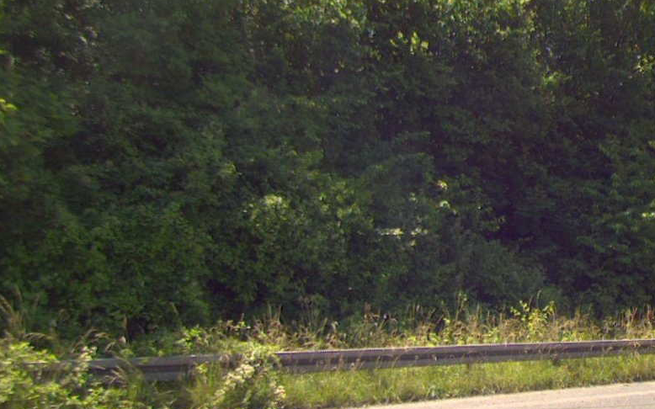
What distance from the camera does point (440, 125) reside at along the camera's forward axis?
67.7ft

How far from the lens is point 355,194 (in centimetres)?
1715

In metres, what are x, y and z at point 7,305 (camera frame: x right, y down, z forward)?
(-4.46, 1.44, 13.01)

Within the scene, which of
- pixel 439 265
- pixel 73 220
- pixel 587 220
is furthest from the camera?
pixel 587 220

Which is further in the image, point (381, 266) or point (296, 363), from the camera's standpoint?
point (381, 266)

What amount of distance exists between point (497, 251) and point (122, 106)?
8.19 metres

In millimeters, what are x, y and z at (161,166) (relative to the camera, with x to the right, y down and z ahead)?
(-2705, -580, 15041)

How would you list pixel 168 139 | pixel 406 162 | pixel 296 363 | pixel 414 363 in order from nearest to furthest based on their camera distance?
pixel 296 363 → pixel 414 363 → pixel 168 139 → pixel 406 162

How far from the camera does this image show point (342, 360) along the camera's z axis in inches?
481

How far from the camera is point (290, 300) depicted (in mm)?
15814

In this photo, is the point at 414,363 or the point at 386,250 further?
the point at 386,250

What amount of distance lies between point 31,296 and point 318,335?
481cm

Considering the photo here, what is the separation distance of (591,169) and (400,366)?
498 inches

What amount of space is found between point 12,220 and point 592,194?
47.0 feet

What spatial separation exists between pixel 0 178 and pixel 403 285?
27.3 feet

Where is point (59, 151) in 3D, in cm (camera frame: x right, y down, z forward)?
(-439, -82, 1545)

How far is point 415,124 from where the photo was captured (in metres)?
20.6

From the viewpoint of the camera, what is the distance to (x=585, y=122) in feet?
79.0

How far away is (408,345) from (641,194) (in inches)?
467

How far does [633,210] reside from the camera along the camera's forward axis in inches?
835

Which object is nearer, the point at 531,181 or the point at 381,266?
the point at 381,266

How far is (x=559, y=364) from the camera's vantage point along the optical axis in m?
14.7

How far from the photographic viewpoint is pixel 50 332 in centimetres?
1254
